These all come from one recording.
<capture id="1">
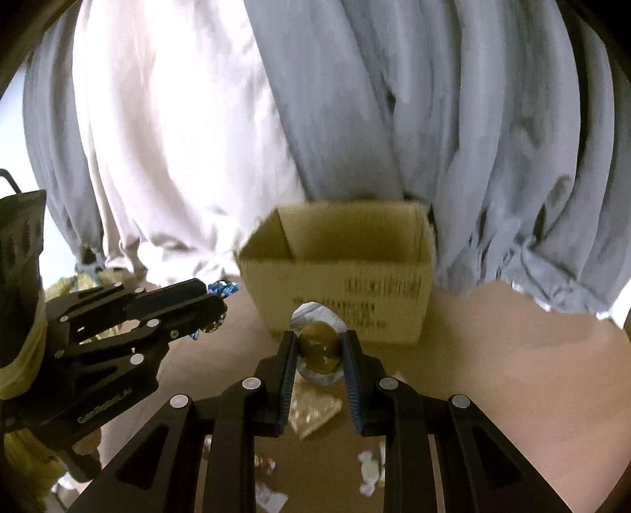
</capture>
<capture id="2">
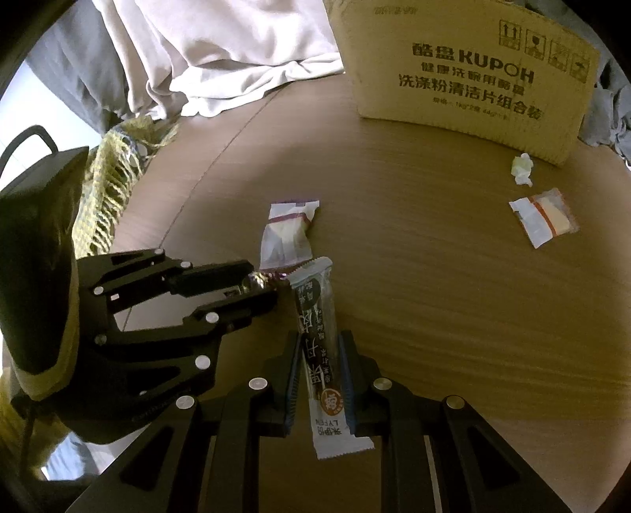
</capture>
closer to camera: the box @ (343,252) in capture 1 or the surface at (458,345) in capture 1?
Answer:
Looking at the box @ (343,252) in capture 1 and the surface at (458,345) in capture 1, what sits nearer the lens is the surface at (458,345) in capture 1.
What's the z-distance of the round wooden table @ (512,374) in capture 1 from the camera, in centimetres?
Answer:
Seen from the camera, the round wooden table @ (512,374) in capture 1 lies at a depth of 23.7 cm.
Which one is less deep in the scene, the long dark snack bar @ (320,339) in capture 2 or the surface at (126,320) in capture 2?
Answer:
Weighing the long dark snack bar @ (320,339) in capture 2 against the surface at (126,320) in capture 2 for camera distance, the nearer is the long dark snack bar @ (320,339) in capture 2.
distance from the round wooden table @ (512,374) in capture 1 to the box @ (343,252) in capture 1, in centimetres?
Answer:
A straight line from the round wooden table @ (512,374) in capture 1 to the box @ (343,252) in capture 1 would be 34.0 cm long.
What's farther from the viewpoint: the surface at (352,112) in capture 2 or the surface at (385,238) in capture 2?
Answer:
Of the pair the surface at (352,112) in capture 2 and the surface at (385,238) in capture 2, the one farther out is the surface at (352,112) in capture 2.
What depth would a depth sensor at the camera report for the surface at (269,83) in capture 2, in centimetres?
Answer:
The surface at (269,83) in capture 2 is at a depth of 31.7 cm.
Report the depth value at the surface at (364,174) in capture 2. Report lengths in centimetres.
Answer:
The distance from the camera to the surface at (364,174) in capture 2 comes out to 18.9 cm.
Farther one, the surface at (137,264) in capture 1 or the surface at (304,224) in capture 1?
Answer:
Of the surface at (137,264) in capture 1 and the surface at (304,224) in capture 1, the one with the larger depth is the surface at (137,264) in capture 1.
